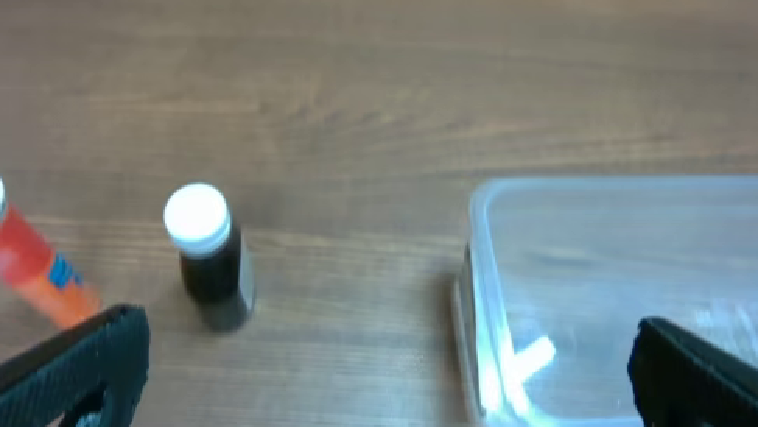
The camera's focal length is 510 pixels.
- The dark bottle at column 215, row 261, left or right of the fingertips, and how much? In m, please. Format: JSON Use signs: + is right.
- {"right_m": -0.089}
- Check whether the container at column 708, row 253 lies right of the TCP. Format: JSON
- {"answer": true}
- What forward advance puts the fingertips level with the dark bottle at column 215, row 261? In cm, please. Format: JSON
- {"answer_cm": 13.9}
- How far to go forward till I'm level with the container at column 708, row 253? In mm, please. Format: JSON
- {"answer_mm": 248}
